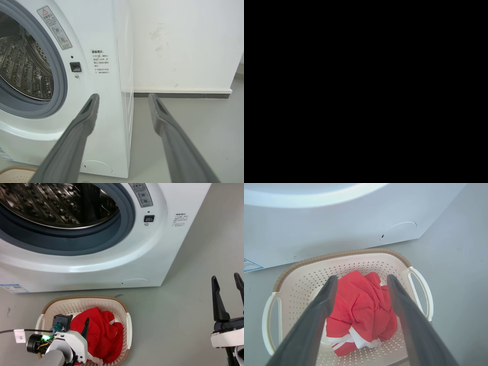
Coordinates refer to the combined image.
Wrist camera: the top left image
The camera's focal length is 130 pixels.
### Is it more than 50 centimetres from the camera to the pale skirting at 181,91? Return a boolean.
true

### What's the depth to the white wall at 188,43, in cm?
roughly 73.3 centimetres

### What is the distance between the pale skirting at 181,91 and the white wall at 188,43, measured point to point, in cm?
roughly 32.3 centimetres

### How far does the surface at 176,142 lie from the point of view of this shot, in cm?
roughly 7.0 centimetres

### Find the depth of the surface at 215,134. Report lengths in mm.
roughly 652 millimetres

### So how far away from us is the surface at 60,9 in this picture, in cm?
roughly 20.2 centimetres

